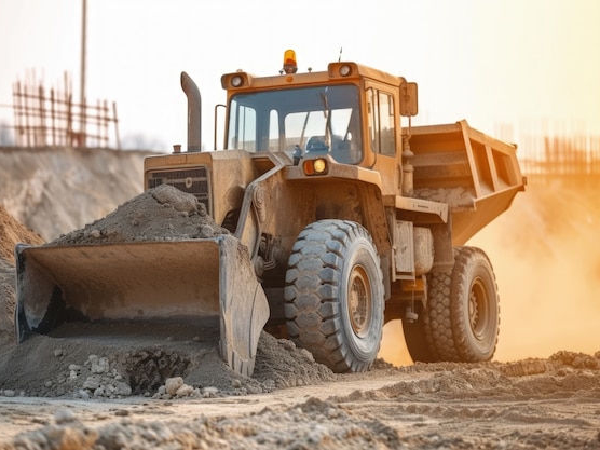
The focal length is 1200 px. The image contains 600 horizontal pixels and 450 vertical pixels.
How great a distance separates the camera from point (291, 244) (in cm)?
1164

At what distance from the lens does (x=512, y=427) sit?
7.30 m

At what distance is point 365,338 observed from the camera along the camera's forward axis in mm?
11125

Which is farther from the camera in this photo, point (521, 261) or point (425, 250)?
point (521, 261)

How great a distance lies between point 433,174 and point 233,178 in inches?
137

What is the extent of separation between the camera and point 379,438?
6492mm

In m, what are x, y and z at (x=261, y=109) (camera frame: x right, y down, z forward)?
(-0.40, -1.20, 12.45)

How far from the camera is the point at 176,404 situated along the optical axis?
8.27 meters

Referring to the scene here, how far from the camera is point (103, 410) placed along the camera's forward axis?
25.2 ft

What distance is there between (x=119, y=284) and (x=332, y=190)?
8.66ft

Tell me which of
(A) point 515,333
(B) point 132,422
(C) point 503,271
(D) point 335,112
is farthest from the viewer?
(C) point 503,271

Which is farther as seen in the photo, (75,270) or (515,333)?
(515,333)

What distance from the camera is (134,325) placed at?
10297mm

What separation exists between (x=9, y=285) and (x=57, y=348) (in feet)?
6.87

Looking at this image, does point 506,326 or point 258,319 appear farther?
point 506,326

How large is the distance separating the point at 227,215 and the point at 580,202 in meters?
39.9

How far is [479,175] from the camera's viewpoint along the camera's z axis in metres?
14.5

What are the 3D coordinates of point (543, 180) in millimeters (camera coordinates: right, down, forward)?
(10225, -1859, 50250)

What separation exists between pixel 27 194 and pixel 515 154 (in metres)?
22.8

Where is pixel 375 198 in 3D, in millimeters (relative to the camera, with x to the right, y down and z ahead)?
(751, -270, 11969)

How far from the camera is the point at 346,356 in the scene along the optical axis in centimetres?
1066

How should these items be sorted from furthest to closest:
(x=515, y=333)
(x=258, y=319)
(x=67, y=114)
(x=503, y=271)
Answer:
(x=67, y=114), (x=503, y=271), (x=515, y=333), (x=258, y=319)

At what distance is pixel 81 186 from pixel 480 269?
24806mm
